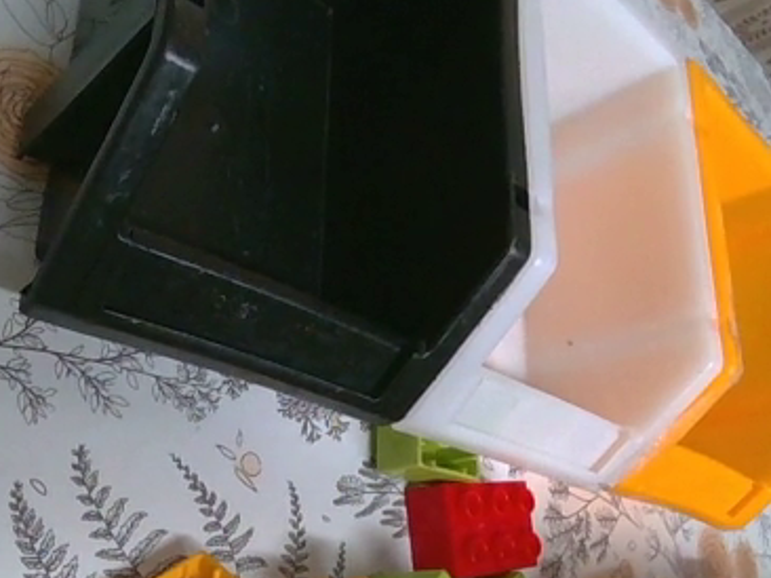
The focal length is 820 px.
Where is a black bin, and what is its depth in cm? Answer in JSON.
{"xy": [285, 201], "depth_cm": 27.8}
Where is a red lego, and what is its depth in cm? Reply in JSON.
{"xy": [472, 532], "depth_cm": 28.0}
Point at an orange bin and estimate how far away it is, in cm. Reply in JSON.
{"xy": [767, 422], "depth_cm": 38.8}
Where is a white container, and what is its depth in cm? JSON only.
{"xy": [552, 365], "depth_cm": 34.5}
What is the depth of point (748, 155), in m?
0.387
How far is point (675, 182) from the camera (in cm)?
32.3
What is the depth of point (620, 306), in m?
0.328
